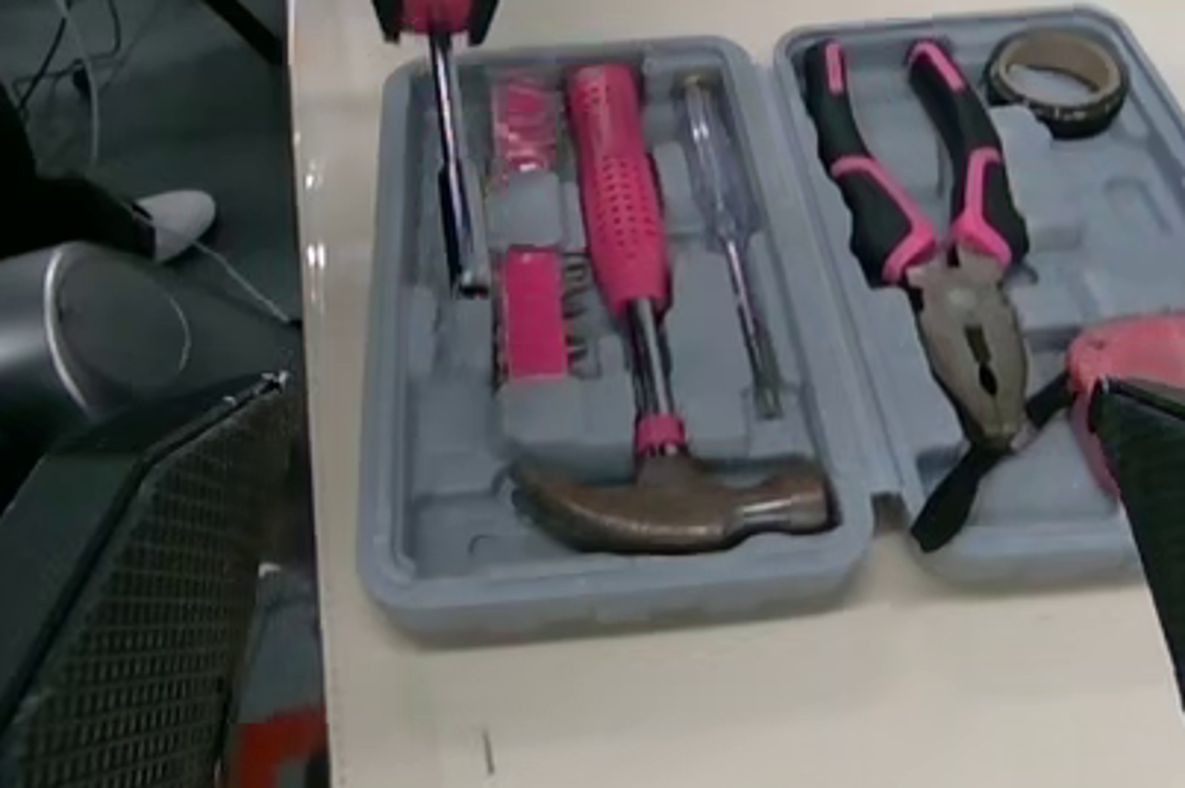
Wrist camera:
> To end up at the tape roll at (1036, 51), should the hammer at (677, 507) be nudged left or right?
Right.
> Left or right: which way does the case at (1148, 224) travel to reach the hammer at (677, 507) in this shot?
Left.
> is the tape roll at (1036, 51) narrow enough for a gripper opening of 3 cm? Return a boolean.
False
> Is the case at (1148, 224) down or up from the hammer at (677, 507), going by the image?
Up.
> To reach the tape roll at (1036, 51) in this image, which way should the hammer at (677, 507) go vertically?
Up.
